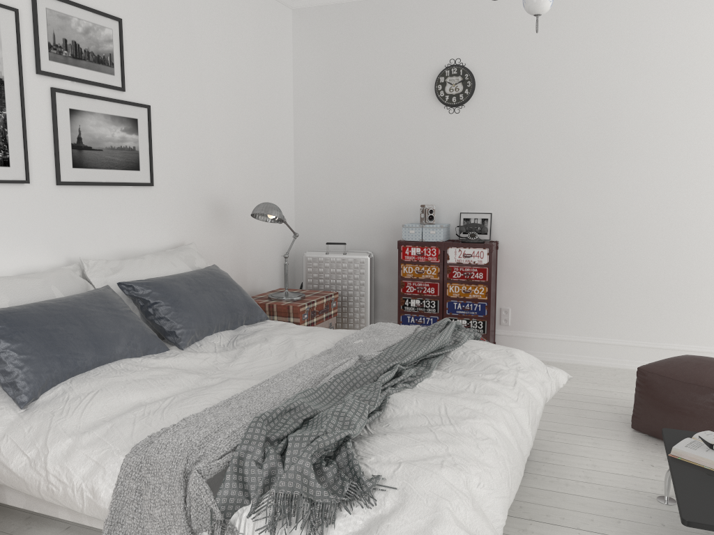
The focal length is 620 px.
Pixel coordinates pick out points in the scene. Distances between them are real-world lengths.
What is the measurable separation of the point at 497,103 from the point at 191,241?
2543 millimetres

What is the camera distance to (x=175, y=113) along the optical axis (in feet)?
13.1

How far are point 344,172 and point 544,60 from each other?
1.82 meters

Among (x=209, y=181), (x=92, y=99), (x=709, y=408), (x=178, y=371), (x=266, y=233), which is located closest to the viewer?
(x=178, y=371)

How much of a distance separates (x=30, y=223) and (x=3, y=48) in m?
0.82

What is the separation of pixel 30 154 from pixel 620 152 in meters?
3.83

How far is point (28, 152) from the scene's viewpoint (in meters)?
3.00

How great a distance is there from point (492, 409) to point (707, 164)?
9.91 feet

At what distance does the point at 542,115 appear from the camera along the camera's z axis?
468 cm

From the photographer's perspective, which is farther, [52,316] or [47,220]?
[47,220]

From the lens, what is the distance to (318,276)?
5192 millimetres

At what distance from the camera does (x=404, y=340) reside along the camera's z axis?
10.2 ft

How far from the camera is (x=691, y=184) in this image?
436cm

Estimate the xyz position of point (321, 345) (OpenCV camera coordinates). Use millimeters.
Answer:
(-176, 392, 3093)

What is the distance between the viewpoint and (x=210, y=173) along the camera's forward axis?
14.4ft

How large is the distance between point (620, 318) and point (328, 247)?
234 cm

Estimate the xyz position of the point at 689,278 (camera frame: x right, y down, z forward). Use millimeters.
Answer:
(2389, 78, 4436)

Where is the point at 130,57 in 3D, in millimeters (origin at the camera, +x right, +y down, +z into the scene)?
(-1320, -1222, 3595)

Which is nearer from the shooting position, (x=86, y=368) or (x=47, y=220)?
(x=86, y=368)

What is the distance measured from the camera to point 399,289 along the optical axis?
16.3 ft

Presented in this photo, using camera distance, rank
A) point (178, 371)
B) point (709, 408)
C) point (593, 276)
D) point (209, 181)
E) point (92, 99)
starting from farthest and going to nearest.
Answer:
1. point (593, 276)
2. point (209, 181)
3. point (92, 99)
4. point (709, 408)
5. point (178, 371)

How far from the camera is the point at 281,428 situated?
1946 mm

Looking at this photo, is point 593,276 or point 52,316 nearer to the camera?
point 52,316
